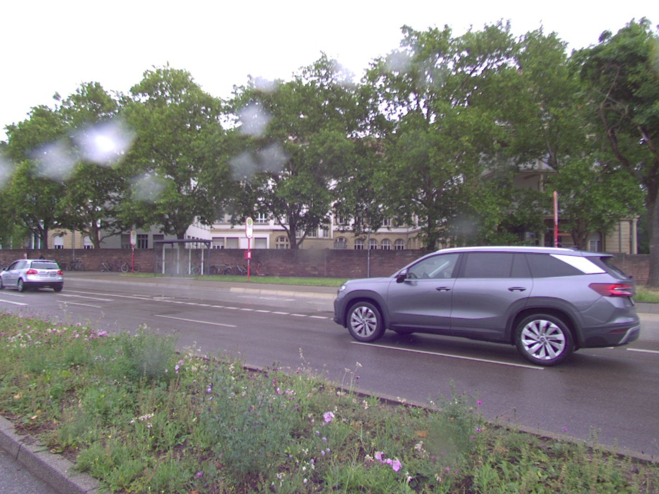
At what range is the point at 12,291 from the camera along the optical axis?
62.0 feet

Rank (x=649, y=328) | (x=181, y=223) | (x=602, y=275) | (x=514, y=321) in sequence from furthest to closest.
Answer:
(x=181, y=223), (x=514, y=321), (x=602, y=275), (x=649, y=328)

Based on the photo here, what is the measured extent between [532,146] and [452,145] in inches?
538

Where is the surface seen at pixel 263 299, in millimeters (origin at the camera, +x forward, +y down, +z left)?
(17371, 2033, 2629)

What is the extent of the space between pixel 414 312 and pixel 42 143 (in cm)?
4046

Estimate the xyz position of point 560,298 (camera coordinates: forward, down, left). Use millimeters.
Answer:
(6169, 656, -3040)

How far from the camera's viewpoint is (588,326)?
235 inches

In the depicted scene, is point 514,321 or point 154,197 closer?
point 514,321

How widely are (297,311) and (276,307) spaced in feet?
5.19

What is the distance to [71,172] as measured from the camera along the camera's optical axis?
33.1 m

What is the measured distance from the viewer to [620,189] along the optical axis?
3010 centimetres

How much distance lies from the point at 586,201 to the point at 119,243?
47.8 m

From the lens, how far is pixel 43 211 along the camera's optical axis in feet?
128

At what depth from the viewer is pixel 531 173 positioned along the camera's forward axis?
45.2 metres

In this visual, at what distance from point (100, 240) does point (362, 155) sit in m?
35.0

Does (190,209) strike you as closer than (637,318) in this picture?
No

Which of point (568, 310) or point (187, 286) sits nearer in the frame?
point (568, 310)

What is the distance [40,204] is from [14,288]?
78.8ft

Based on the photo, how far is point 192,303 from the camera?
1532 cm

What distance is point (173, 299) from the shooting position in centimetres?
1795

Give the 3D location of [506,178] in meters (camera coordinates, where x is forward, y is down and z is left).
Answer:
(40.85, -5.98, -15.57)

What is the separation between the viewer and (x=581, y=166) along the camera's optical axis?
30.0 metres

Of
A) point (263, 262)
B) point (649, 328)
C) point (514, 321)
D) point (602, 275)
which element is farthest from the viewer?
point (263, 262)
